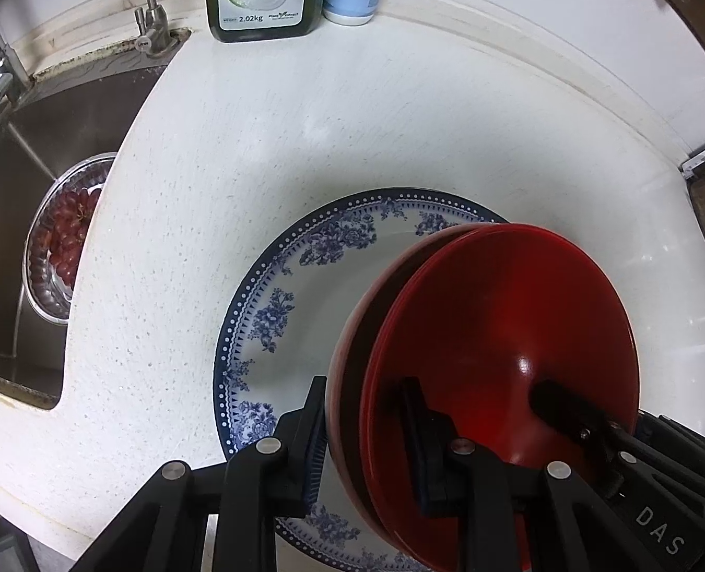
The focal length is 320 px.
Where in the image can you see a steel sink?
[21,170]

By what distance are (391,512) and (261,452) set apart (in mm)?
38

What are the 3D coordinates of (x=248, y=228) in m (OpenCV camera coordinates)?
(-0.061, -0.034, 0.179)

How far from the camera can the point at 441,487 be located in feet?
0.21

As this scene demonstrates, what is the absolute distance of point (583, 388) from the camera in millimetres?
116

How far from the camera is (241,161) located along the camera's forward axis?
7.54 inches

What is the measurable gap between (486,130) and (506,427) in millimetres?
238

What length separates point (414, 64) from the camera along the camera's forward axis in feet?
0.83

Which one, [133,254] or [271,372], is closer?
[271,372]

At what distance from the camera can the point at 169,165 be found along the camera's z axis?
0.18 meters

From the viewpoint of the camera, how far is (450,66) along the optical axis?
10.42 inches

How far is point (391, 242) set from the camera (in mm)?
169

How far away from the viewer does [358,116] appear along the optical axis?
21.8 cm

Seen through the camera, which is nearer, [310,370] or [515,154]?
[310,370]

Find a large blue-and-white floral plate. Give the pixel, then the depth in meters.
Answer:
[308, 306], 0.153 meters

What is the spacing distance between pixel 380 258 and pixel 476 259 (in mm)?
64

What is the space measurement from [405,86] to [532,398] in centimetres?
25.7

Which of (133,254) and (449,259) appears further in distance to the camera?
(133,254)

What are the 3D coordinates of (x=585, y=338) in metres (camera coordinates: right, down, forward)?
(0.104, 0.022, 0.115)
